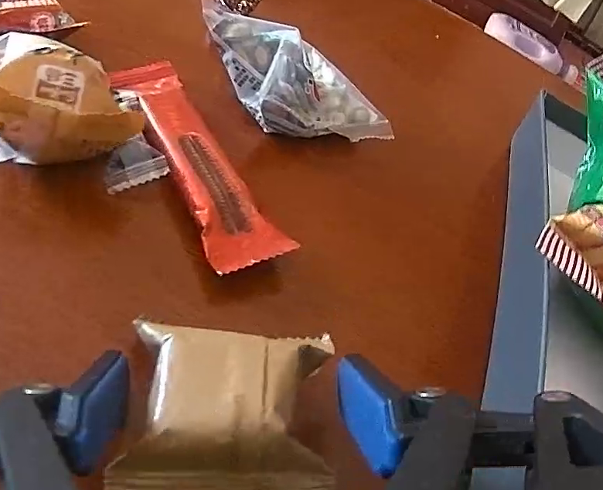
Question: Could you estimate how far the point at (309,265) is from the camera, in cm?
Answer: I'd say 22.7 cm.

Question: Could you estimate how far the point at (582,152) is from the camera, in cm?
Answer: About 31.7 cm from the camera.

Question: So how far away from us is the point at (240,170) in this picture, in cm?
Answer: Its depth is about 25.0 cm.

Question: Estimate depth: the point at (74,104). Report lengths in cm.
Answer: 19.4 cm.

Question: The point at (459,3) vs the point at (573,354): is the first one farther from the camera?
Answer: yes

Question: Let me know the depth of the point at (191,318). Report lengths in cm.
Answer: Looks like 19.4 cm.

